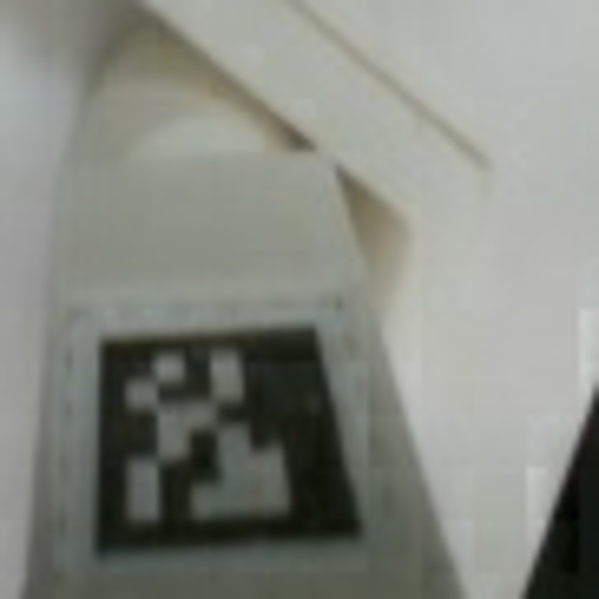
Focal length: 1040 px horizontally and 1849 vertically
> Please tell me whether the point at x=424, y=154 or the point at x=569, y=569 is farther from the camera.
The point at x=569, y=569
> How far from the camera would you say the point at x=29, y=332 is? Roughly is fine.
Around 0.15 meters
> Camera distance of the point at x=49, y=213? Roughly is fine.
Around 0.14 meters
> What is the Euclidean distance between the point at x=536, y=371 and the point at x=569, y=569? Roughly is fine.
Around 0.05 meters
